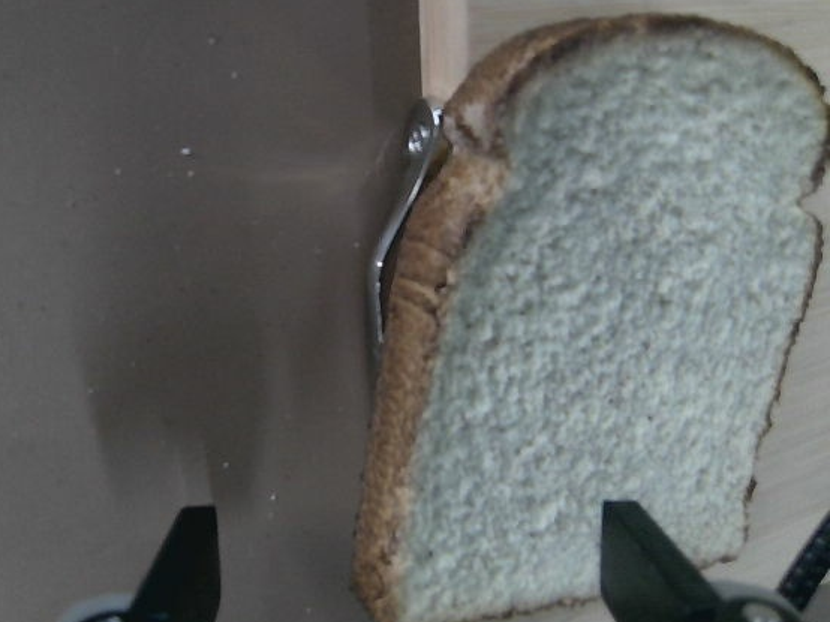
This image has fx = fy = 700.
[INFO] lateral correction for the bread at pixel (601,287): right 4.0 cm
